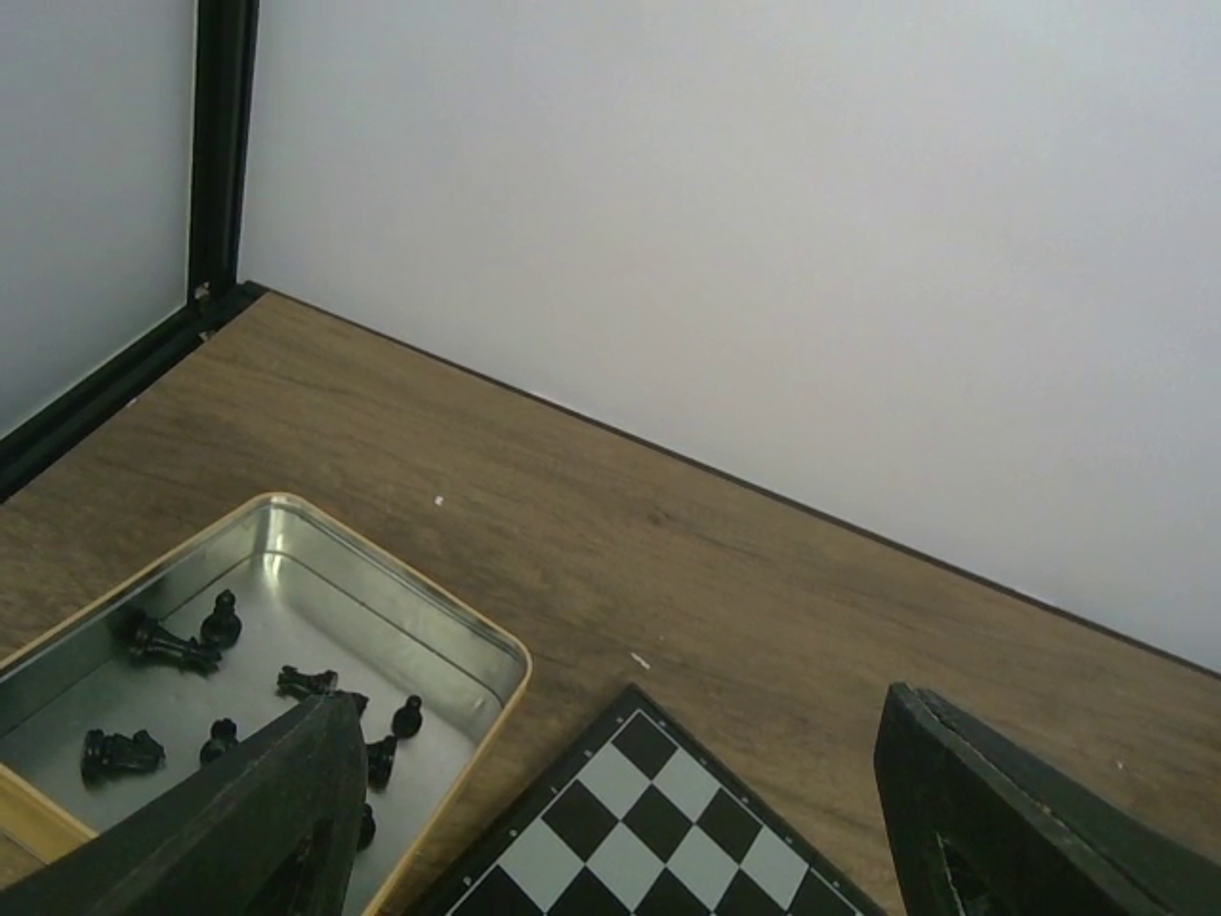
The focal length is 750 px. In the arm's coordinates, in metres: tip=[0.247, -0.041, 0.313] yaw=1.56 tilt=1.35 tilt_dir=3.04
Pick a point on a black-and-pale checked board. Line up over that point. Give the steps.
Black-and-pale checked board: at (634, 825)
Spot straight below the gripper: below the picture
Offset right in the picture ≈ 0.120 m
Offset up in the picture ≈ 0.138 m
Picture right, in the arm's axes = (cos(yaw), sin(yaw)) = (cos(1.56), sin(1.56)) = (0.011, 1.000)
Picture up, in the arm's axes = (-sin(yaw), cos(yaw)) = (-1.000, 0.011)
Move = offset right * picture right + offset up * picture up = 0.120 * (0.011, 1.000) + 0.138 * (-1.000, 0.011) = (-0.137, 0.122) m
Goal = tip + move = (0.247, -0.041) + (-0.137, 0.122) = (0.110, 0.081) m
Length of the move = sqrt((-0.137)^2 + 0.122^2) = 0.183 m
Lined up already (within 0.02 m)? 0.183 >= 0.02, so no
